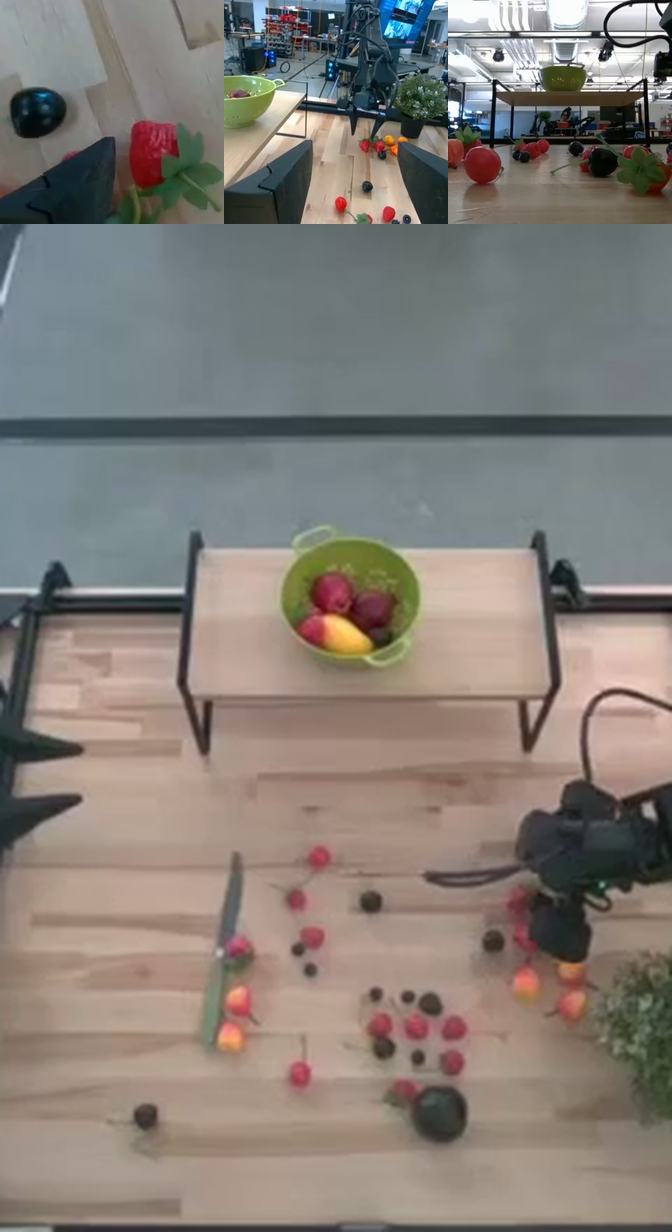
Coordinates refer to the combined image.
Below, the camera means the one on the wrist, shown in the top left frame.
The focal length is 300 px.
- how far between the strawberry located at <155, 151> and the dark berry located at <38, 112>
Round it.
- About 6 centimetres, straight-line.
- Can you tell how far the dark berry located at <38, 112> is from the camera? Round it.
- It's 14 centimetres away.
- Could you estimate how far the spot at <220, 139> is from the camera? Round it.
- Estimated at 14 centimetres.
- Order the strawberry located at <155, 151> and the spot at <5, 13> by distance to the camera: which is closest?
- The strawberry located at <155, 151> is nearer the lens.
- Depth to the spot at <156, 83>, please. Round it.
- Roughly 15 centimetres.
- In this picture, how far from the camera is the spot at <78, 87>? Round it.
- 16 centimetres from the camera.
